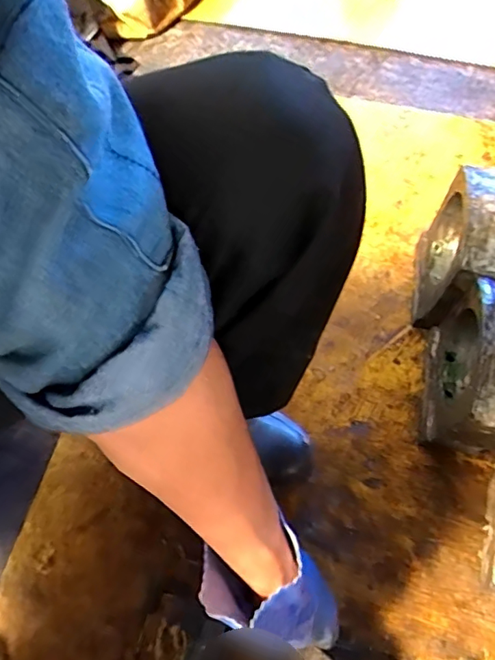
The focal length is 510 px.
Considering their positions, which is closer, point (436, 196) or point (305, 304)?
point (305, 304)

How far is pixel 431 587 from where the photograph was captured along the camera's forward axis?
1.986 feet

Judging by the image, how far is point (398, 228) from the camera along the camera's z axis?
80.3 cm

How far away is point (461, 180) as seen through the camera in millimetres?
618

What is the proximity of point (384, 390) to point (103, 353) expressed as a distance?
1.797 feet

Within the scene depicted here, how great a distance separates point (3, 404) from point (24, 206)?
205mm

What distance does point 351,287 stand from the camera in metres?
0.775

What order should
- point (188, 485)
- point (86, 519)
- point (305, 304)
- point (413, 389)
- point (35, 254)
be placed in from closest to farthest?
1. point (35, 254)
2. point (188, 485)
3. point (305, 304)
4. point (86, 519)
5. point (413, 389)

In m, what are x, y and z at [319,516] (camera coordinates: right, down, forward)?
(0.091, 0.237, 0.642)

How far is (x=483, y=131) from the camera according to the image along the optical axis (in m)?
0.833

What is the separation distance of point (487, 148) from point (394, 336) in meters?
0.351

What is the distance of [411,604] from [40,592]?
17.40 inches

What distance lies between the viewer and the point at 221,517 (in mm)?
351

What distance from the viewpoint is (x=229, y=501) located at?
339 millimetres

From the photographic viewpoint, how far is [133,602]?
1.956 ft

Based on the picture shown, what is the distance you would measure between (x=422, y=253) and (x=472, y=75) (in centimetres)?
32.1

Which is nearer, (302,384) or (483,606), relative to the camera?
(483,606)

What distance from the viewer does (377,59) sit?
88.5 cm

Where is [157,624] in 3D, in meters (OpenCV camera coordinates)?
(-0.104, 0.341, 0.582)

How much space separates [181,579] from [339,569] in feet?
0.628

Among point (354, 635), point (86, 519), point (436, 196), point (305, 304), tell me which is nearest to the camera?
point (305, 304)

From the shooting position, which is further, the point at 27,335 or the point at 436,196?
the point at 436,196

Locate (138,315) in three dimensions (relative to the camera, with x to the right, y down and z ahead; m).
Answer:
(-0.051, -0.006, 0.241)
